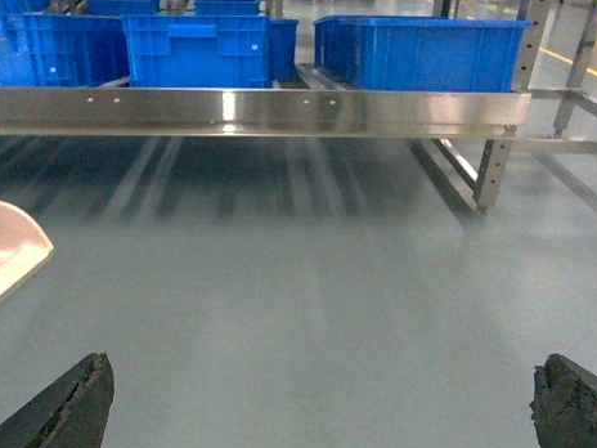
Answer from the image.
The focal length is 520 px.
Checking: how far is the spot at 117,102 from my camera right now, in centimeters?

Approximately 109.8 centimeters.

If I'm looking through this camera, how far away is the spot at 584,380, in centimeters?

9.1 centimeters from the camera.

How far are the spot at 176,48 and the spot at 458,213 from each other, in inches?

~33.3 inches

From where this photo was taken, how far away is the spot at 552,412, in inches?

The camera is 3.6 inches from the spot at 552,412.

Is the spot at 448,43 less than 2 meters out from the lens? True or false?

True.

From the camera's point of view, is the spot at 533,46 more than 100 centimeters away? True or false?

True.

